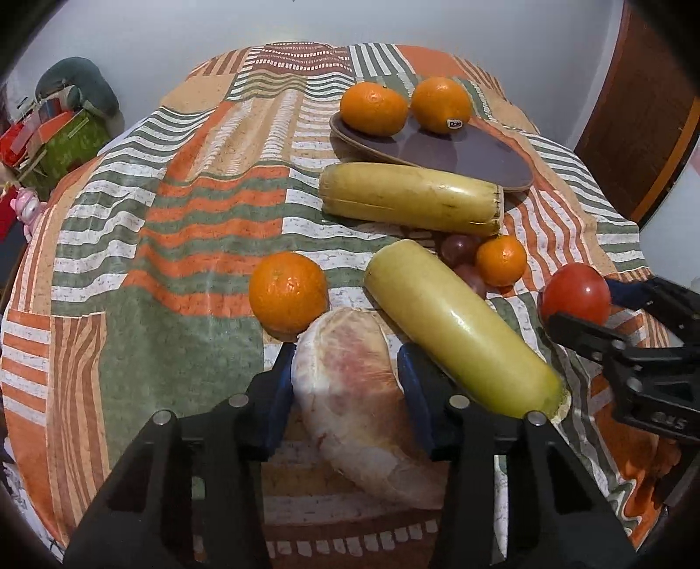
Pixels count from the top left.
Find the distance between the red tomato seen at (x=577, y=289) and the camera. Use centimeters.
11.2

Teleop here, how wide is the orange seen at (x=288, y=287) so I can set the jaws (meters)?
0.035

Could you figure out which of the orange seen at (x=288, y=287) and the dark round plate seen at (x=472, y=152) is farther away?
dark round plate

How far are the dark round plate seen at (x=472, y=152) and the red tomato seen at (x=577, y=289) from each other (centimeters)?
17.6

